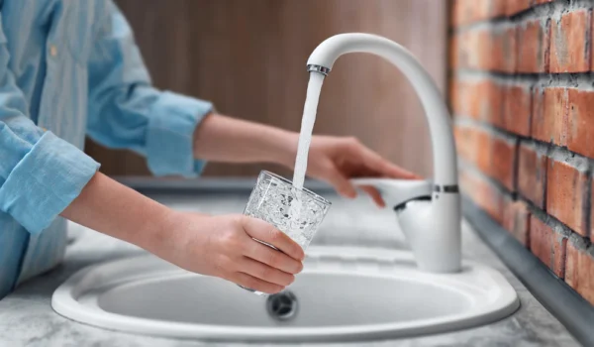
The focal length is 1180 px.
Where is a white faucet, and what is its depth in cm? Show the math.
Pixel: (414, 195)
Edges: (368, 35), (455, 271)
Span in the image = sqrt((455 - 368)**2 + (271 - 35)**2) = 252 px
True span ~ 30.1 cm
Distance = focal length * true span / span in the image = 1180 * 30.1 / 252 = 140.9 cm
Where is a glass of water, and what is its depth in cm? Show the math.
Pixel: (286, 209)
Edges: (254, 186), (317, 230)
Span in the image = sqrt((317 - 254)**2 + (230 - 186)**2) = 77 px
True span ~ 7.6 cm
Distance = focal length * true span / span in the image = 1180 * 7.6 / 77 = 116.5 cm
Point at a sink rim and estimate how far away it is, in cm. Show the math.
Pixel: (281, 333)
Edges: (51, 301), (519, 301)
Span in the image = 519 - 51 = 468 px
True span ~ 47.6 cm
Distance = focal length * true span / span in the image = 1180 * 47.6 / 468 = 120.0 cm
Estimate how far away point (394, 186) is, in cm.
148.2
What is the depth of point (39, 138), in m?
1.242
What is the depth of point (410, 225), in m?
1.450
